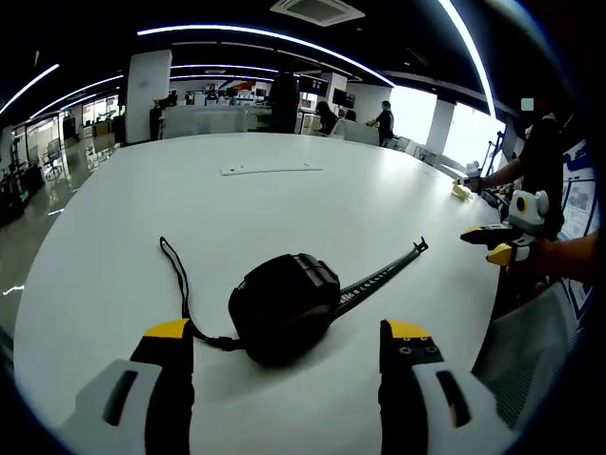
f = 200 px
Question: Which is at a greater distance from the camera, the spot at (367, 81) or the power strip located at (270, 169)?
Answer: spot at (367, 81)

Question: Looking at this photo, is the case located at (284, 303) or the spot at (281, 214) farther from where the picture was taken?
Answer: spot at (281, 214)

Question: Please tell me the depth of the spot at (168, 95) as seen from the camera. [m] Leave out the unit.
Answer: 3.241

Question: Which is further into the scene, the spot at (308, 230) or the spot at (232, 394)?
Answer: spot at (308, 230)

Question: depth of the spot at (230, 231)
[m] Leave out the unit.
Answer: 0.274

